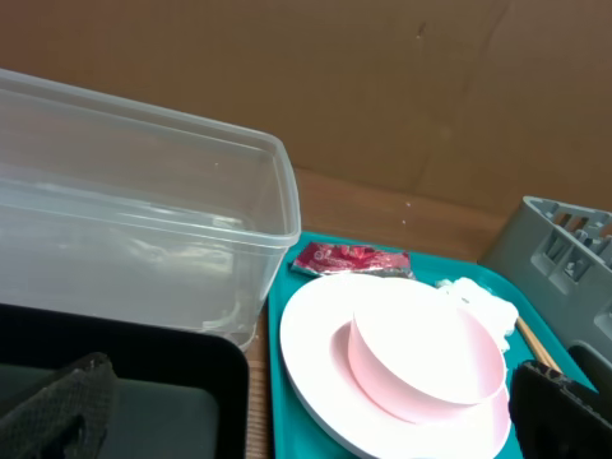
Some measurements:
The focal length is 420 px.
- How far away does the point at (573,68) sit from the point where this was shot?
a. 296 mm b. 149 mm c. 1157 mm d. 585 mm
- d. 585 mm
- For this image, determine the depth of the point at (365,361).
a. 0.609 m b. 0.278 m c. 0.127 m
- b. 0.278 m
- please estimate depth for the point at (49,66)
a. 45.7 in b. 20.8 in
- b. 20.8 in
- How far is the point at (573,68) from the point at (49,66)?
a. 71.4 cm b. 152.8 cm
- a. 71.4 cm
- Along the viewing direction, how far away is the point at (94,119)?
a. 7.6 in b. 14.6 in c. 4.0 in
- b. 14.6 in
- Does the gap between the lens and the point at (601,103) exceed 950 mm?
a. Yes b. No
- b. No
